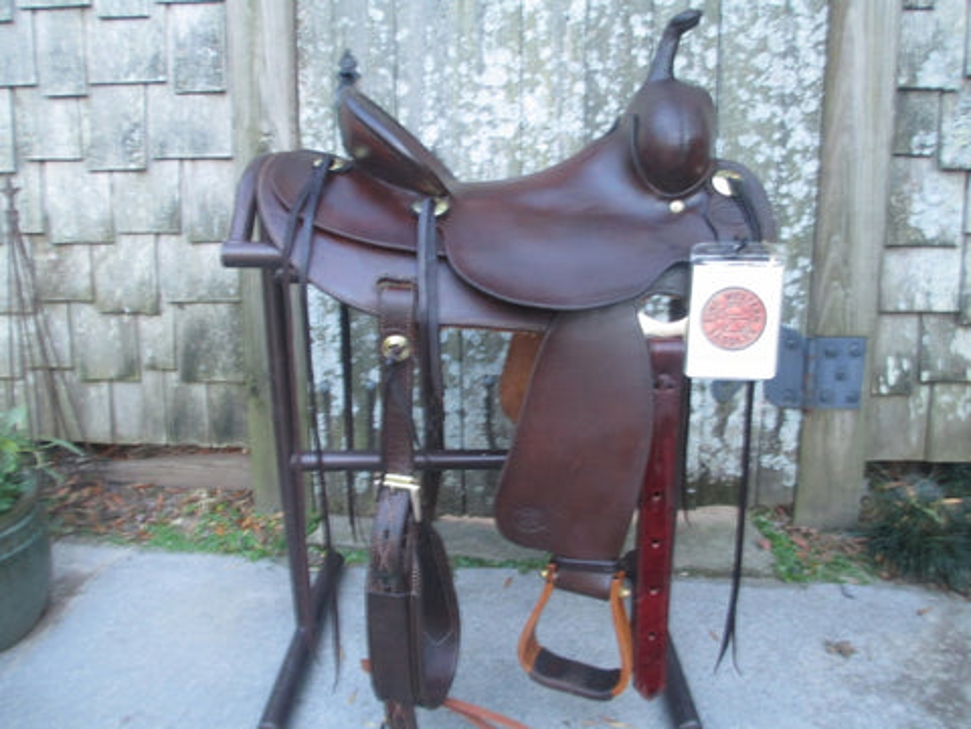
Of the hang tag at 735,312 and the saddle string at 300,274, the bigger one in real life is the saddle string.
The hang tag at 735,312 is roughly 11.0 cm across.
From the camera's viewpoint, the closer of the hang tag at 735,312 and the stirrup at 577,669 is the hang tag.
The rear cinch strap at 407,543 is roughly 8.5 cm across.
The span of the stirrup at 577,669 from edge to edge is 16.3 cm.
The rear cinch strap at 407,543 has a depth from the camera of 111.2 cm.
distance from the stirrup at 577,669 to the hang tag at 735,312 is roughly 55.1 cm
